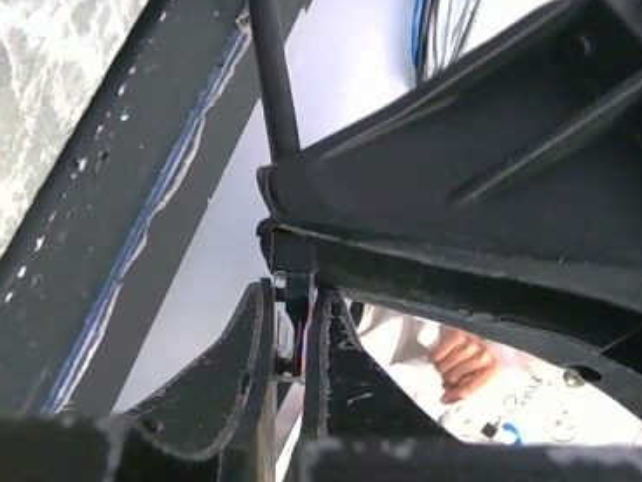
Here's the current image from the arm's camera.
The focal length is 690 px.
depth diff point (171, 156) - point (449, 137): 229 millimetres
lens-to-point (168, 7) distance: 320 millimetres
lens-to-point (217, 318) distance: 481 millimetres
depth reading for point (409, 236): 123 millimetres
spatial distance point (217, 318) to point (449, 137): 370 millimetres
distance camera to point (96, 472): 34 millimetres
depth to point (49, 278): 301 millimetres
